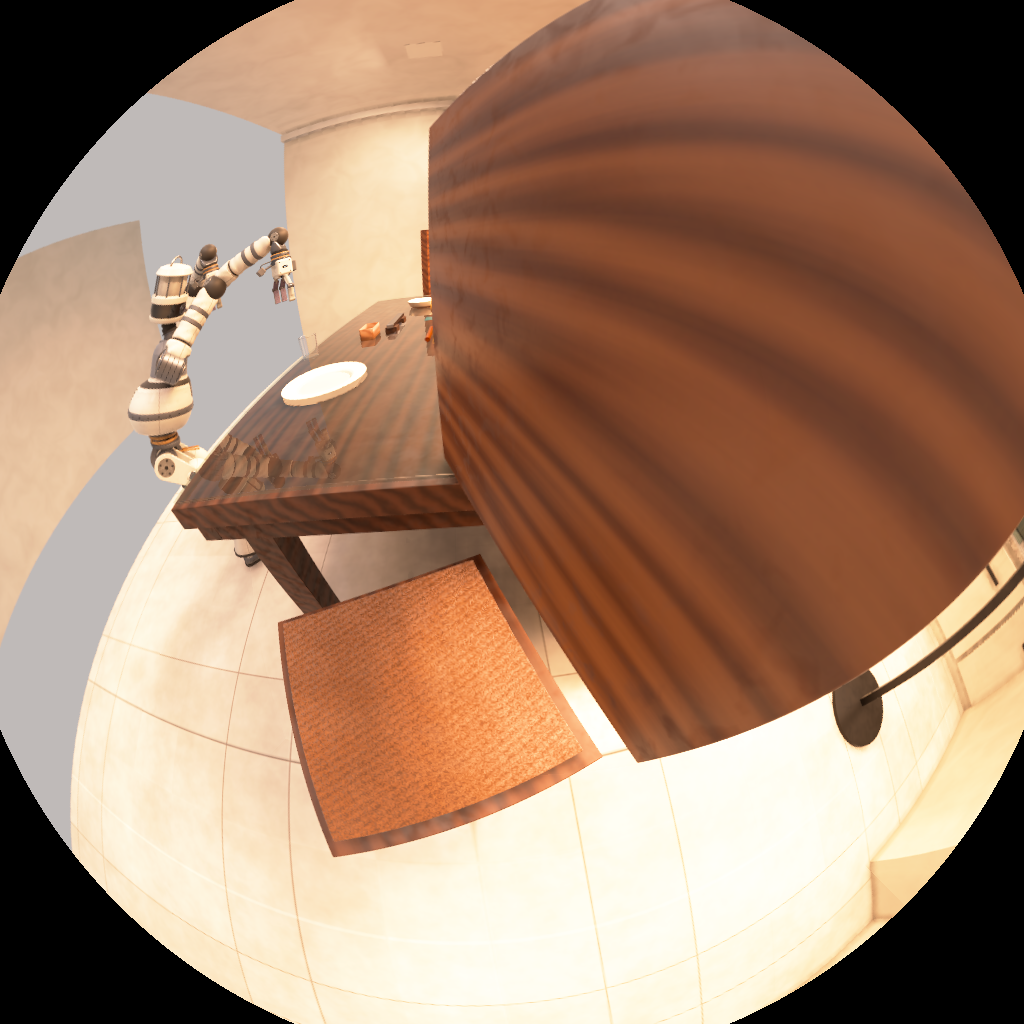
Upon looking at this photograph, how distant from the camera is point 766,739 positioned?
77.0cm

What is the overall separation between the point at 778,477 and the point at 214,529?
846mm

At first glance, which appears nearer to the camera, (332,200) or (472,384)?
(472,384)

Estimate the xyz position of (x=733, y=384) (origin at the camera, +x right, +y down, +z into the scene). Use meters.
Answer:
(0.076, -0.044, 0.092)

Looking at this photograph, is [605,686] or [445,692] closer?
[605,686]

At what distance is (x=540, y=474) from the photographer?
248 millimetres

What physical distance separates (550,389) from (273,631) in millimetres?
1403

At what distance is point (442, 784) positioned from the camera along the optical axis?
38.7 centimetres

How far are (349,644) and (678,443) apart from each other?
62.9cm

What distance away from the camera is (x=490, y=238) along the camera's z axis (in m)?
0.192

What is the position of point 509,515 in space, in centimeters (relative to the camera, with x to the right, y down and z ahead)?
(-0.3, 0.4, 33.7)

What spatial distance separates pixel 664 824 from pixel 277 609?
1.614 metres

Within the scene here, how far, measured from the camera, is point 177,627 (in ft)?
3.100

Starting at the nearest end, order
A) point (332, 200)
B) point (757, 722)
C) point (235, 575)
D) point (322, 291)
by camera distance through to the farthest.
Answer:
1. point (757, 722)
2. point (235, 575)
3. point (332, 200)
4. point (322, 291)

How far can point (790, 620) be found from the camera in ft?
0.298

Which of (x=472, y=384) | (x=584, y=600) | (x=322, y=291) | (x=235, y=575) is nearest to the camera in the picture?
(x=584, y=600)

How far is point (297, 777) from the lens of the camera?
675mm

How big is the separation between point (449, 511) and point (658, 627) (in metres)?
0.423

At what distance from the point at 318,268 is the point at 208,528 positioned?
14.200ft

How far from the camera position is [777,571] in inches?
3.72

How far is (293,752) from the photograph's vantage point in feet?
2.410

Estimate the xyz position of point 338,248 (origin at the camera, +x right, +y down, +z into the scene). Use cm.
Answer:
(-213.2, -323.8, 282.8)
